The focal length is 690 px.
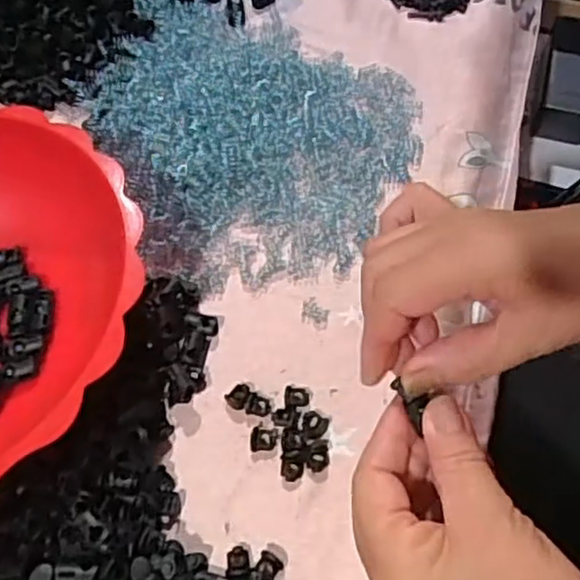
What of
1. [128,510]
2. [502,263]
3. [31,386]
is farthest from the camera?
[31,386]

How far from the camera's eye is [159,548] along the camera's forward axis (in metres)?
0.35

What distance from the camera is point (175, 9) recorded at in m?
0.54

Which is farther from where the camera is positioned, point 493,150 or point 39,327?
point 493,150

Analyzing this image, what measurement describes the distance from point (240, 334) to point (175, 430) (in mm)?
66

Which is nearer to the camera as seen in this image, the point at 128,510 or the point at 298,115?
the point at 128,510

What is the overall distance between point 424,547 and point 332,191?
25.3 centimetres

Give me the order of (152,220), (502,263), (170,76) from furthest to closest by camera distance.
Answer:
1. (170,76)
2. (152,220)
3. (502,263)

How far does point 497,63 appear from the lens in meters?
0.50

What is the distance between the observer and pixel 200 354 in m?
0.41

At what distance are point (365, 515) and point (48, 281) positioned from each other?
257 millimetres

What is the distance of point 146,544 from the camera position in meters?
0.35

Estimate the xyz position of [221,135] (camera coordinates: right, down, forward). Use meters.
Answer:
(-0.048, -0.109, 0.472)

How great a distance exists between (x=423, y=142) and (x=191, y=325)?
8.12 inches

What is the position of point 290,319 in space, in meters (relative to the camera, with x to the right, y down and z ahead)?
(0.001, 0.016, 0.423)

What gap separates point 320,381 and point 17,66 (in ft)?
1.11

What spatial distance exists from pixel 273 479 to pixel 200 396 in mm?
64

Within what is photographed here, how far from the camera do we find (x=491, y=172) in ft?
1.57

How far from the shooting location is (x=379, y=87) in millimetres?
503

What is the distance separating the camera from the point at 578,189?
0.64 m

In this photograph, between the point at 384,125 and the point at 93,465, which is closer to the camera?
the point at 93,465

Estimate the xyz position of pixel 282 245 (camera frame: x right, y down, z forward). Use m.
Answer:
(-0.004, -0.030, 0.445)

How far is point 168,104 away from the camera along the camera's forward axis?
0.48 m
